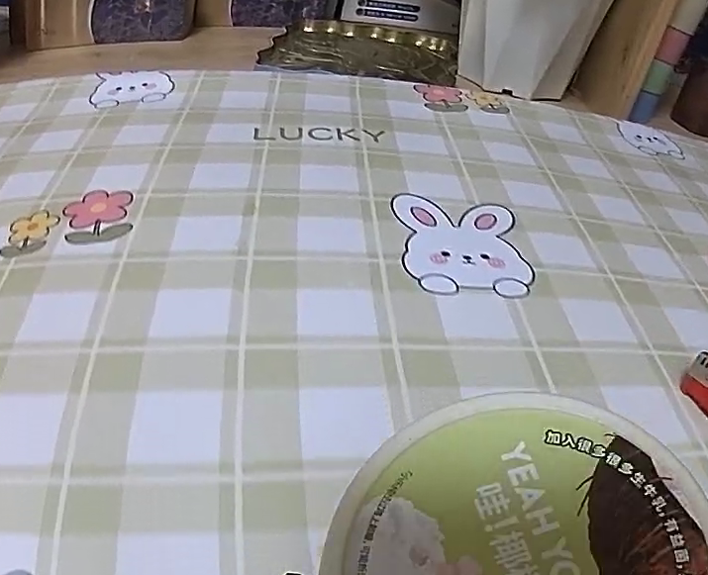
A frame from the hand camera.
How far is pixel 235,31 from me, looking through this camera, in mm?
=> about 711 mm
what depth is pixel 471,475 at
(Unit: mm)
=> about 111 mm
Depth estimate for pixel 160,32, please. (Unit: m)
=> about 0.663 m
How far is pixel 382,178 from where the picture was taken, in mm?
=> about 376 mm
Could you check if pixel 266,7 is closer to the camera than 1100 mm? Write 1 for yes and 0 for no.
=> 1
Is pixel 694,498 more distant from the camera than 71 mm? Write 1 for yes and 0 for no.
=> 1
